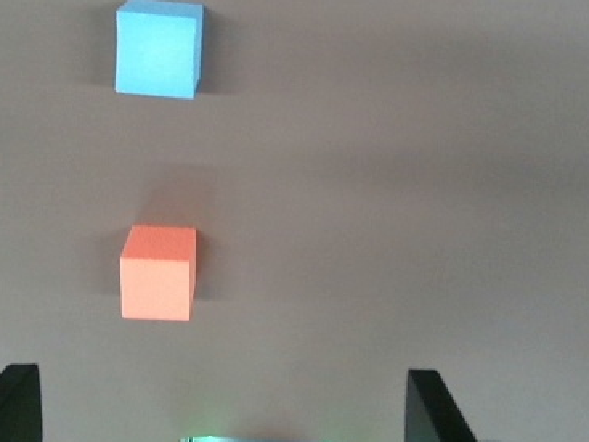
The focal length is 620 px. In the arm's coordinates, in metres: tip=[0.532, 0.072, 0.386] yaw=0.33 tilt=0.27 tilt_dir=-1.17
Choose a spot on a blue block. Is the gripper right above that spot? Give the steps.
Blue block: at (158, 31)
Where the gripper would land: (244, 53)
Error right in the image ~ -0.063 m
Error up in the image ~ 0.030 m
Image right, in the arm's axes = (cos(yaw), sin(yaw)) = (cos(0.33), sin(0.33)) = (0.946, 0.324)
Image up, in the arm's axes = (-sin(yaw), cos(yaw)) = (-0.324, 0.946)
Move = error right * image right + error up * image up = -0.063 * (0.946, 0.324) + 0.030 * (-0.324, 0.946) = (-0.069, 0.008) m
New position = tip + move = (0.532, 0.072) + (-0.069, 0.008) = (0.463, 0.080) m
Length of the move = sqrt((-0.069)**2 + 0.008**2) = 0.069 m
Lined up (within 0.02 m)? 0.069 >= 0.02, so no
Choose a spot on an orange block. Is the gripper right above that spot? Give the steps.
Orange block: at (158, 257)
Where the gripper would land: (244, 53)
Error right in the image ~ -0.077 m
Error up in the image ~ -0.167 m
Image right, in the arm's axes = (cos(yaw), sin(yaw)) = (cos(0.33), sin(0.33)) = (0.946, 0.324)
Image up, in the arm's axes = (-sin(yaw), cos(yaw)) = (-0.324, 0.946)
Move = error right * image right + error up * image up = -0.077 * (0.946, 0.324) + (-0.167) * (-0.324, 0.946) = (-0.019, -0.183) m
New position = tip + move = (0.532, 0.072) + (-0.019, -0.183) = (0.513, -0.111) m
Length of the move = sqrt((-0.019)**2 + (-0.183)**2) = 0.184 m
Lined up (within 0.02 m)? 0.184 >= 0.02, so no
